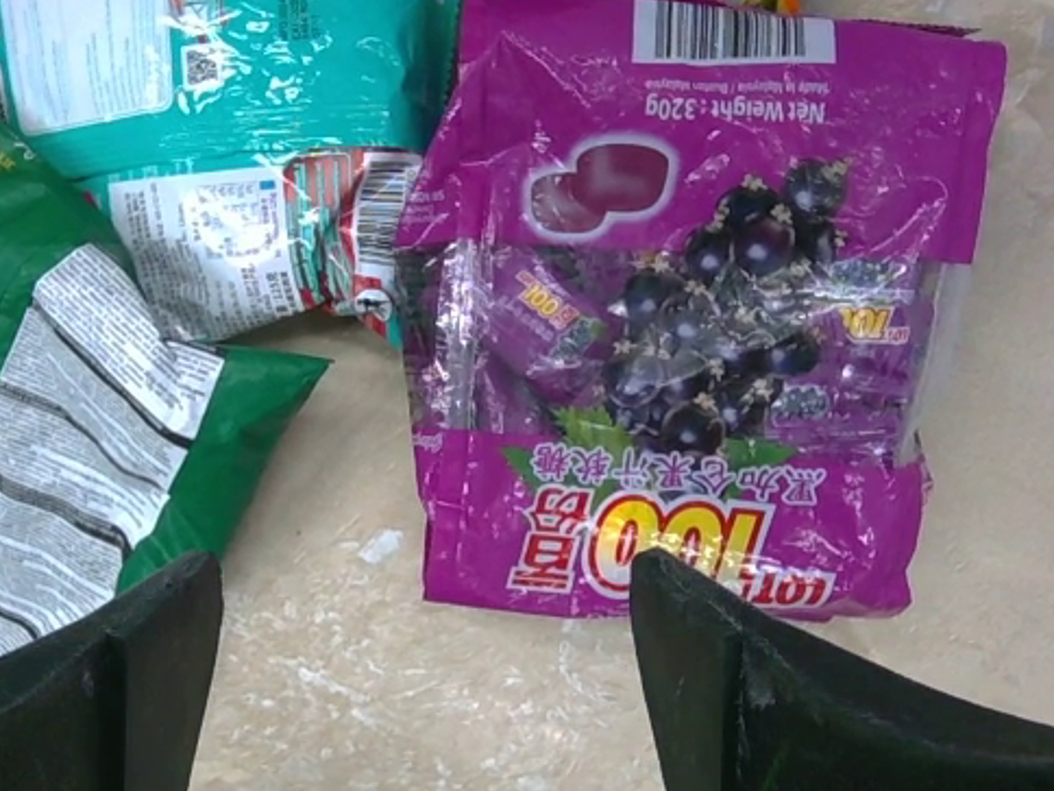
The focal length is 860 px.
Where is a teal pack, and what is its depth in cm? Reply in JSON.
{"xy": [238, 94], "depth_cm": 23.9}
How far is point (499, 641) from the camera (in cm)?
28.9
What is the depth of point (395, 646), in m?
0.29
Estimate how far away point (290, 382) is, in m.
0.24
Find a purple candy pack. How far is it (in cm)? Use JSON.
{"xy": [689, 236], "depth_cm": 21.4}
